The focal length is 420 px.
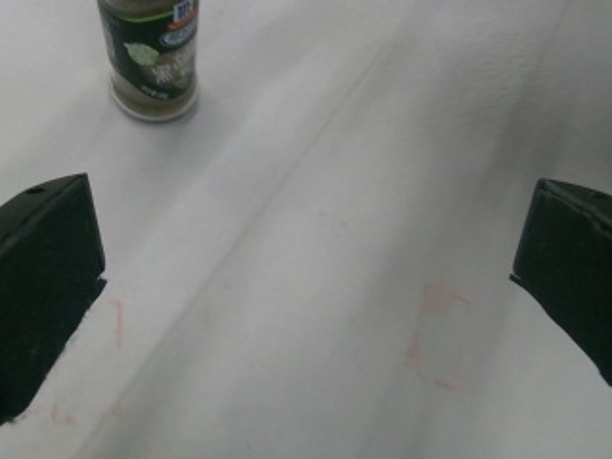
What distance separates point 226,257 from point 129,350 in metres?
0.054

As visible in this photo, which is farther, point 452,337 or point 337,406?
point 452,337

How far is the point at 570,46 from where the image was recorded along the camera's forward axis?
30.7 cm

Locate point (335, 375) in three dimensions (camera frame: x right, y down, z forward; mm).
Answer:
(12, 62, 175)

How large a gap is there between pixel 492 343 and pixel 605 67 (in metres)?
0.237

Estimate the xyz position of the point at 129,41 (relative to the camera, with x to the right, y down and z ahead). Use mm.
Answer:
(-65, -69, 148)

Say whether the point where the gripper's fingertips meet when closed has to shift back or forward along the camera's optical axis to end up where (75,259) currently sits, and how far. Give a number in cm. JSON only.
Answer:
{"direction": "back", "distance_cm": 3.6}

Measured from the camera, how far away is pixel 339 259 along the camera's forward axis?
196 millimetres

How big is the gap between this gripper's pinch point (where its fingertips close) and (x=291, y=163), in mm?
104

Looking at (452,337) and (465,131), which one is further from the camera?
(465,131)

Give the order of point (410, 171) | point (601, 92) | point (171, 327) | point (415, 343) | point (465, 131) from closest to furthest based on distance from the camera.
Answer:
point (171, 327), point (415, 343), point (410, 171), point (465, 131), point (601, 92)

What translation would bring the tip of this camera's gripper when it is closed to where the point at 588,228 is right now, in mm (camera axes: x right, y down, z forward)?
(45, 4, -42)

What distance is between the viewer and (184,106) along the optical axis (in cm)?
19.6

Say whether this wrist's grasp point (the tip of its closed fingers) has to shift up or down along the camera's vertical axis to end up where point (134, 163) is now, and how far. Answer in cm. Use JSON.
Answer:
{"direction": "up", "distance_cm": 2.6}

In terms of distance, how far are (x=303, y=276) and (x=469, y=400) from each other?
92mm

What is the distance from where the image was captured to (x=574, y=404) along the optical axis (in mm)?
202

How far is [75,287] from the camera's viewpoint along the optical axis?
0.073 metres

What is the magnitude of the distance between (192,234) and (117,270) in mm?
34

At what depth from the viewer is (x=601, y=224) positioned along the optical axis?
0.065 meters

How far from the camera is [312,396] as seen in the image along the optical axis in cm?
17.0

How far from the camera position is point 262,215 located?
0.194 m

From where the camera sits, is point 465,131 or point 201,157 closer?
point 201,157

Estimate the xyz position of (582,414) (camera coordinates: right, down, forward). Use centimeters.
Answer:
(13.0, 8.7, 20.1)

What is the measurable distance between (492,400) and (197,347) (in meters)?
0.133

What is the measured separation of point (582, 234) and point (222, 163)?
0.158m

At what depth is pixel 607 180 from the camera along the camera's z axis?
265 millimetres

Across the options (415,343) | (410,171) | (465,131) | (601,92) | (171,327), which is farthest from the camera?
(601,92)
